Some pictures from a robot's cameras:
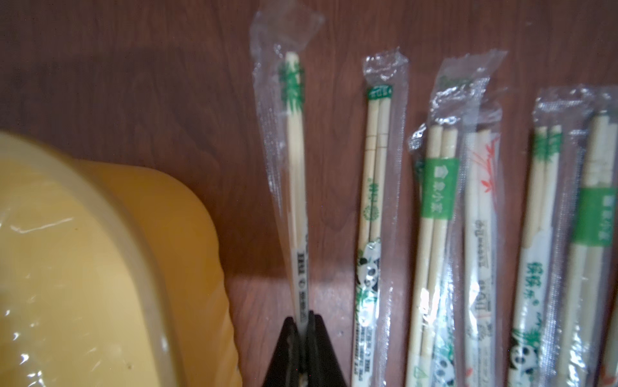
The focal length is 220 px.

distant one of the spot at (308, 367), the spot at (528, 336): The spot at (528, 336).
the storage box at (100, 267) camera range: 12.6 centimetres.
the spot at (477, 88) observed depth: 10.2 centimetres.
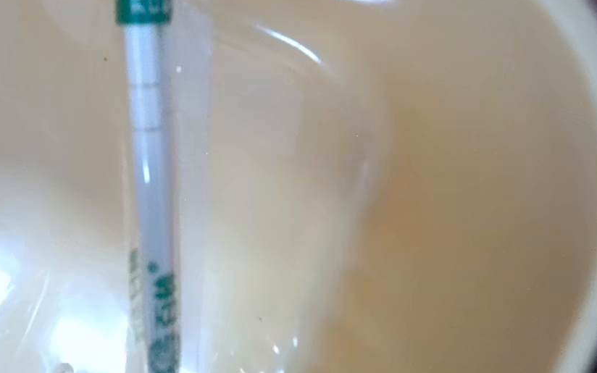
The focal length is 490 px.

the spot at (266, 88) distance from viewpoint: 13.7 centimetres.
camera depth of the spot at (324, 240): 15.5 centimetres.
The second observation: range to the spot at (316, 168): 14.8 centimetres.
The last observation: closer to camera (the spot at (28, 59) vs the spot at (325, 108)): The spot at (28, 59).
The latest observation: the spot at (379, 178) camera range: 15.5 centimetres.
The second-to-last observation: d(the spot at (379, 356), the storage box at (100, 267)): 16.9 centimetres.
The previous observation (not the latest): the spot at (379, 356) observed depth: 12.4 centimetres.
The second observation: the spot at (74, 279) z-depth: 13.2 centimetres.
